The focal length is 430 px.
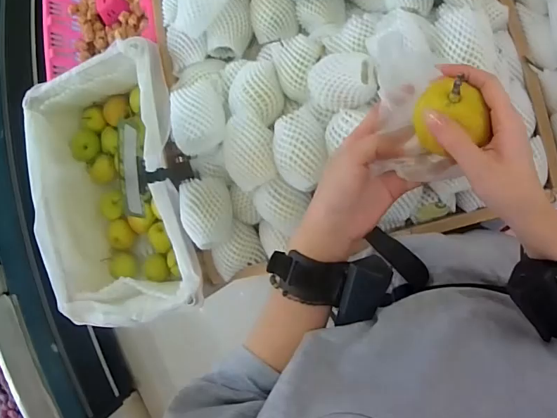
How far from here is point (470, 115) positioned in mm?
291

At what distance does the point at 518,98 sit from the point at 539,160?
97 millimetres

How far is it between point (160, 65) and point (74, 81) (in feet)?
0.60

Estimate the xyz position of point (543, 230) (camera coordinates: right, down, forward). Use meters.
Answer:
(0.200, 0.020, 0.285)

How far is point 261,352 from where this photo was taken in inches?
14.48

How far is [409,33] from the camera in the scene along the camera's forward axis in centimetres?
46.7

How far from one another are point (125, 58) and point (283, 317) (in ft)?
1.78

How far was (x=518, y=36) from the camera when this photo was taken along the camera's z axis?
0.53 metres

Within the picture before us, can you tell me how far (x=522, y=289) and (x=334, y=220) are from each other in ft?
0.53

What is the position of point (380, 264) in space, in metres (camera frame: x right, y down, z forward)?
(0.083, 0.046, 0.346)

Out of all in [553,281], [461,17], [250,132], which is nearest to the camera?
[553,281]

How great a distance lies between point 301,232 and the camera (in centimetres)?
36.5

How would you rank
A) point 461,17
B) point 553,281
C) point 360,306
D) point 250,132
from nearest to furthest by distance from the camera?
point 553,281 → point 360,306 → point 461,17 → point 250,132

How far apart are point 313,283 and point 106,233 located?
63.9 cm

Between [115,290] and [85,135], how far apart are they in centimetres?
32.5

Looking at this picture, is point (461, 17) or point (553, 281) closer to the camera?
point (553, 281)

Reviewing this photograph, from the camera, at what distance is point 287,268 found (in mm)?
367

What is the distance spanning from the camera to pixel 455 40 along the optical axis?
45.7 centimetres

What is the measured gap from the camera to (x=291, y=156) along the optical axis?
1.797 feet

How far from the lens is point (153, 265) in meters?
0.84

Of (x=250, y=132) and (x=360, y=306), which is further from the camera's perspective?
(x=250, y=132)

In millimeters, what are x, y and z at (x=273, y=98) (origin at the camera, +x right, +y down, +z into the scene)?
(-10, -156, 604)

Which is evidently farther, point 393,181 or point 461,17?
point 461,17
